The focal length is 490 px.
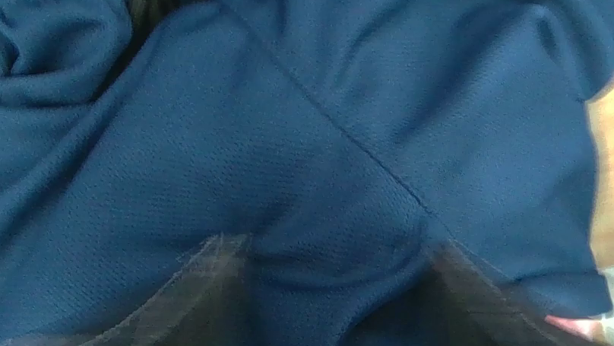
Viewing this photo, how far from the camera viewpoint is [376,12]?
0.15 metres

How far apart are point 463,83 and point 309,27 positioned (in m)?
0.05

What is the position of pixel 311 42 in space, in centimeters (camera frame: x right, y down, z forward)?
(0.1, -3.8, 14.5)

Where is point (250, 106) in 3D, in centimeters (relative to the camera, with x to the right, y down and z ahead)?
(-1.6, -1.9, 14.2)

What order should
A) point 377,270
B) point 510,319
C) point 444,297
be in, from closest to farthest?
point 510,319
point 444,297
point 377,270

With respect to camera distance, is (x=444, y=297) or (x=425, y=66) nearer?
(x=444, y=297)

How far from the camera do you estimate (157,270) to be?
5.40 inches

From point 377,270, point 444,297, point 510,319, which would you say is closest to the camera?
point 510,319

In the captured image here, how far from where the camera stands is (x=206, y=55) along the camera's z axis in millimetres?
149

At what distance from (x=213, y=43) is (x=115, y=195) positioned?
0.05 meters

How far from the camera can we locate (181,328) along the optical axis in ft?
0.28

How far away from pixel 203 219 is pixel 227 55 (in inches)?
1.94

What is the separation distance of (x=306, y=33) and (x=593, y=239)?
23.3 centimetres

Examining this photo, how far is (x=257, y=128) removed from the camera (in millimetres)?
140

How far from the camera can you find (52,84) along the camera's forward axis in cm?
15.7

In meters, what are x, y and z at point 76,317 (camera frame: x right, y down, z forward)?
(-0.063, 0.040, 0.136)

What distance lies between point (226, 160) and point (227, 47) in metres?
0.04

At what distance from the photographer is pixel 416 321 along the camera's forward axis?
129 millimetres

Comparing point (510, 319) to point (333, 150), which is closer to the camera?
point (510, 319)

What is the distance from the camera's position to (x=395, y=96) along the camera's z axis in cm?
14.2

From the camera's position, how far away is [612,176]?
0.919 feet

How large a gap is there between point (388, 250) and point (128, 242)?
71mm
